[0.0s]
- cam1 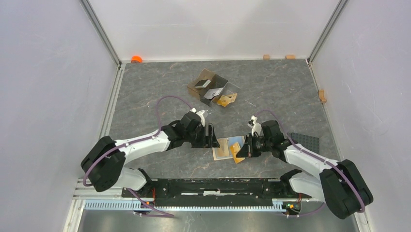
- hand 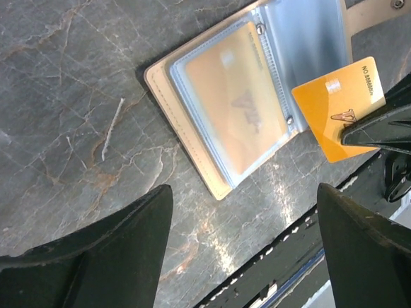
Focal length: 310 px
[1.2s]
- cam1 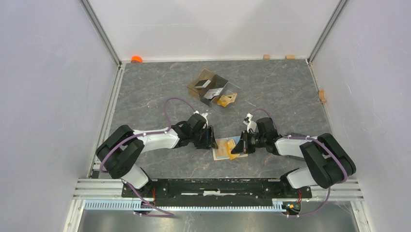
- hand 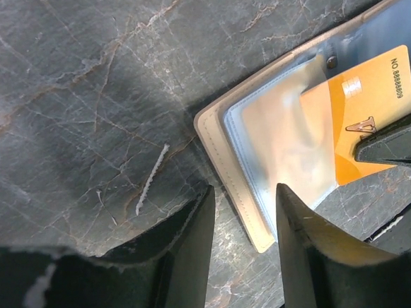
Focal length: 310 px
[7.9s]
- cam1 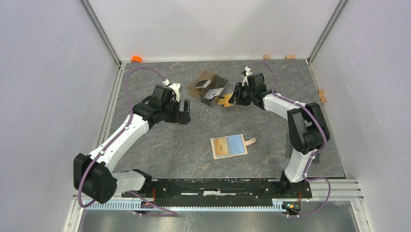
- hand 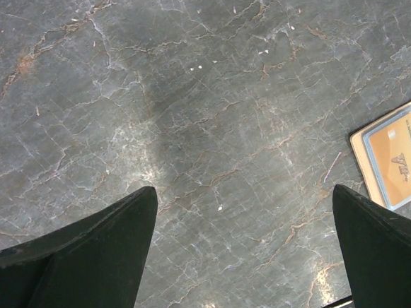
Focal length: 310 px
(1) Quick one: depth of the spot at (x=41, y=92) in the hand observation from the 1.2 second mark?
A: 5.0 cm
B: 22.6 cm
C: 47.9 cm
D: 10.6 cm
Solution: D
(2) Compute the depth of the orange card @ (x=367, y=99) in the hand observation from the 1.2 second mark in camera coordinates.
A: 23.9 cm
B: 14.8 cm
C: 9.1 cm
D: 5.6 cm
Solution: B
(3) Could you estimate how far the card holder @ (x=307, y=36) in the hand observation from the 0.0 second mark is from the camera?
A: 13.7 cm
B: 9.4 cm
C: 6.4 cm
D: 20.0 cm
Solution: D
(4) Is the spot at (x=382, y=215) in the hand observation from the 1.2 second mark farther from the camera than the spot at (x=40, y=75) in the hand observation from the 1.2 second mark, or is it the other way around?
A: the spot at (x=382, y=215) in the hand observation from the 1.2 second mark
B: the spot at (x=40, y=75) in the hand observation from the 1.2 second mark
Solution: A
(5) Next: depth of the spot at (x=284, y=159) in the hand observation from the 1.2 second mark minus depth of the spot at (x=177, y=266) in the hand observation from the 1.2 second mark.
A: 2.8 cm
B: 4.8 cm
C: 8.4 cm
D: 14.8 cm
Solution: C
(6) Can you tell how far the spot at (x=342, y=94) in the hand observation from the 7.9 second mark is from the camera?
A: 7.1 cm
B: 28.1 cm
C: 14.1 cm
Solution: B
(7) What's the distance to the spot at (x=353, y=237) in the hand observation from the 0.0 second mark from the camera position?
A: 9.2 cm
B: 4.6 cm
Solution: A
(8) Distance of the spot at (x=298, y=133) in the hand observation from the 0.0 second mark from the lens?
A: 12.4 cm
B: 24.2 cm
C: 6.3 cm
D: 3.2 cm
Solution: B
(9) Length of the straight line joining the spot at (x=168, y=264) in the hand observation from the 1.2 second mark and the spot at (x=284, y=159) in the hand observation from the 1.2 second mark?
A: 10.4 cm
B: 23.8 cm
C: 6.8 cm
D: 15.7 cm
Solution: A
